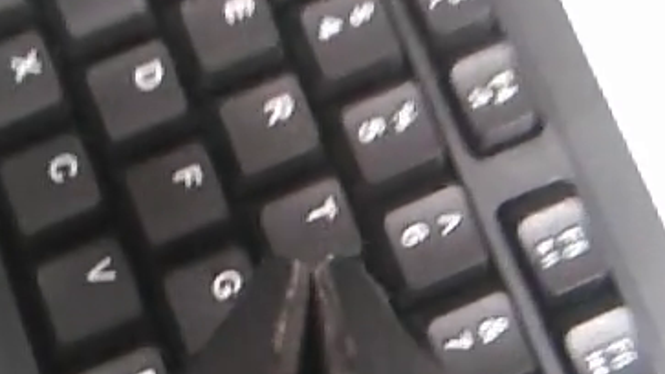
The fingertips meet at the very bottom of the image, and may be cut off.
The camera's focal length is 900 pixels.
* **finger alignment to the keyboard at [114, 10] (mm; count right and down as positive):** (-32, -38)
* **remaining end effector advance to the keyboard at [114, 10] (mm):** 49
